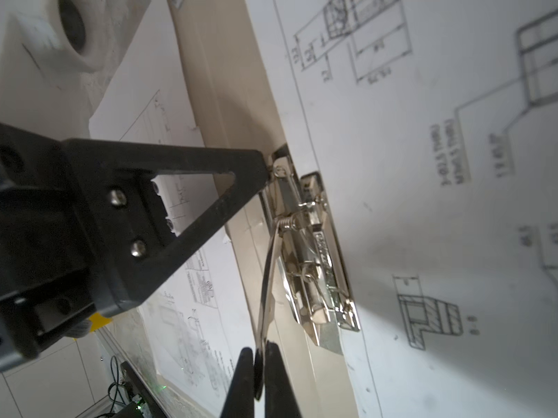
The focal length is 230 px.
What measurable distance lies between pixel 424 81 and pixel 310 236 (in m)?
0.074

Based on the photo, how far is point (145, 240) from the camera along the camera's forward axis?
0.091 m

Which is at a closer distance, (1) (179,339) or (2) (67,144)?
(2) (67,144)

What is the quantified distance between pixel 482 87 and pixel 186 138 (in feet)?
0.475

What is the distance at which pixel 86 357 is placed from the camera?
578 millimetres

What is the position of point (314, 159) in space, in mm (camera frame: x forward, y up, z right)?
(106, 20, 15)

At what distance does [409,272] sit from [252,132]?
9.0 centimetres

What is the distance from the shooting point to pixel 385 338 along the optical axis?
0.333ft

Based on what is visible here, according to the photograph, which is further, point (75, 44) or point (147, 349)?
point (147, 349)

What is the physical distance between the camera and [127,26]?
0.551ft

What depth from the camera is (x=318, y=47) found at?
3.65 inches

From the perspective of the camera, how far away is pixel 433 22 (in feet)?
0.240

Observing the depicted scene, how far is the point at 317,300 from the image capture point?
12.8 cm

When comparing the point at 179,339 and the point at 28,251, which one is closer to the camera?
the point at 28,251

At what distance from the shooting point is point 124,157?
0.285 ft

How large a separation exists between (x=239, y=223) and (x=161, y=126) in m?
0.092

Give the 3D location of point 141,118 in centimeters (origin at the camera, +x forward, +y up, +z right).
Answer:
(18.4, 6.8, -11.1)

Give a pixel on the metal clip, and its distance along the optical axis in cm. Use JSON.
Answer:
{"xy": [315, 260], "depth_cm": 12.4}
